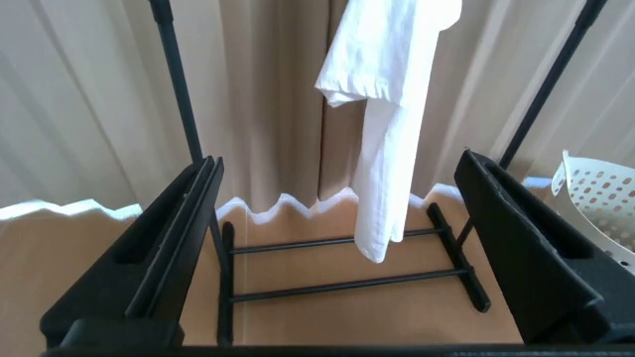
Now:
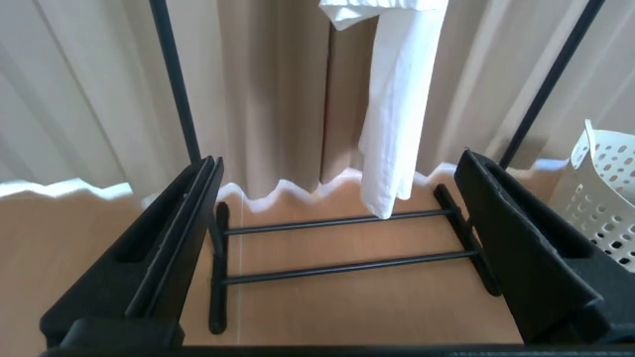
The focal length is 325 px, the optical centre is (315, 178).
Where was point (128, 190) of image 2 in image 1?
[139, 211]
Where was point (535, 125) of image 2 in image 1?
[523, 146]
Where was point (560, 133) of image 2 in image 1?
[546, 155]
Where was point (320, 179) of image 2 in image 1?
[319, 196]
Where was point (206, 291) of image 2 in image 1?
[215, 308]
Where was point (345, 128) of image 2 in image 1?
[343, 153]
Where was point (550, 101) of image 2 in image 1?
[535, 127]
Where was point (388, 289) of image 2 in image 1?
[382, 306]
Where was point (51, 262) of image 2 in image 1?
[69, 281]
